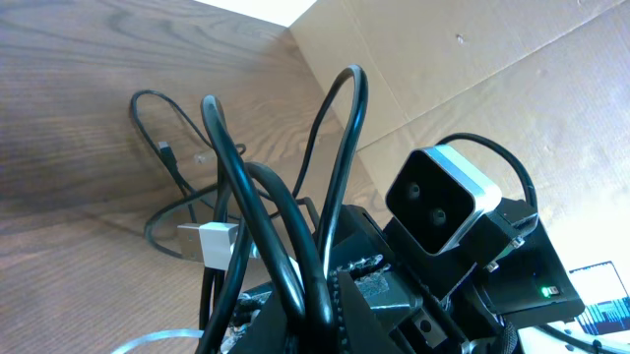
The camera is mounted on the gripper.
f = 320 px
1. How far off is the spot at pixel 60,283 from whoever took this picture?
About 28 centimetres from the camera.
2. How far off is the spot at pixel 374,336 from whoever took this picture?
About 6 centimetres from the camera.
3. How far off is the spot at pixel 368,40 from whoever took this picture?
About 83 centimetres from the camera.
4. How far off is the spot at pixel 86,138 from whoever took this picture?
About 34 centimetres from the camera.
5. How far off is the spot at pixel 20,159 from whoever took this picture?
About 29 centimetres from the camera.
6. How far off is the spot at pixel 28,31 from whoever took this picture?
About 34 centimetres from the camera.
